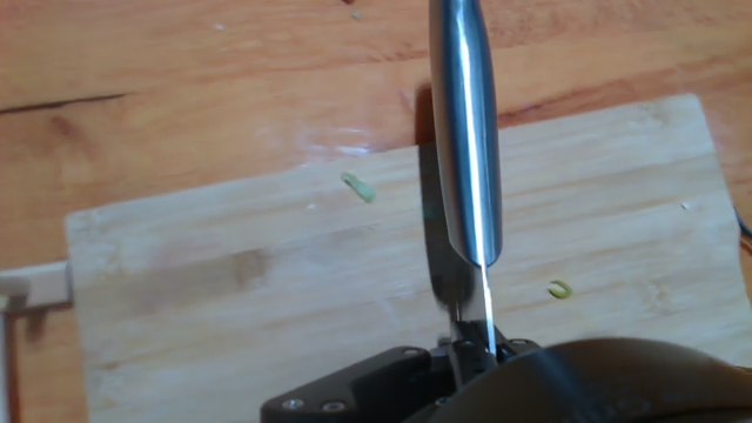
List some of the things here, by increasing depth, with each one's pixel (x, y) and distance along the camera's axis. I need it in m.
wooden cutting board: [213, 303]; 0.256 m
green vegetable piece: [364, 190]; 0.270 m

